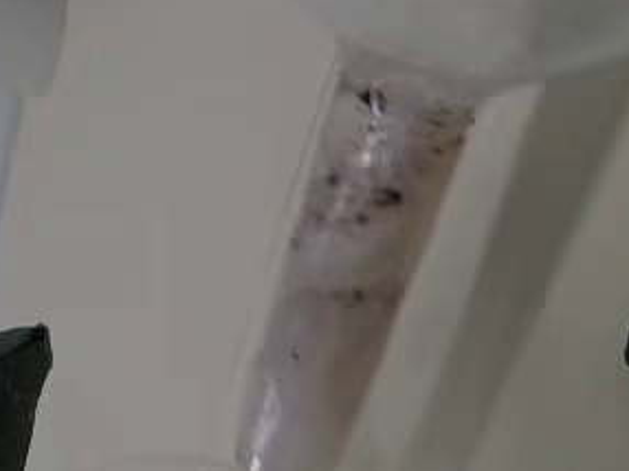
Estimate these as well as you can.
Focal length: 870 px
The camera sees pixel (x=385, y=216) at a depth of 10.7 centimetres.
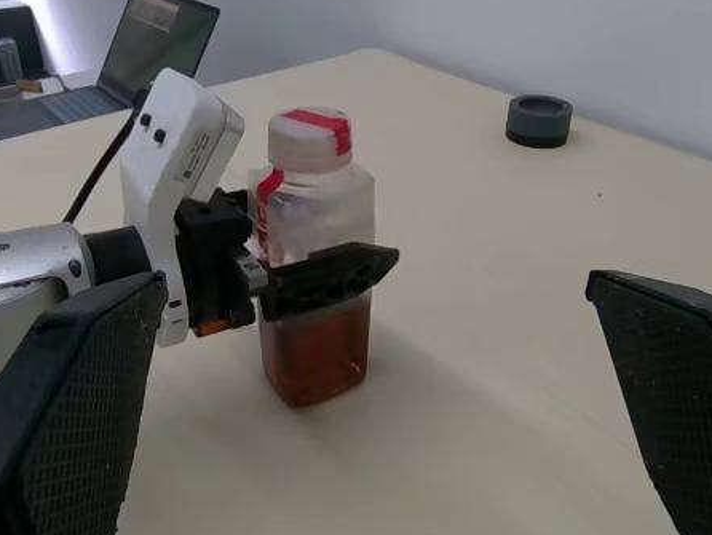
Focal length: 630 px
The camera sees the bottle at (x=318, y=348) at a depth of 32.8 centimetres.
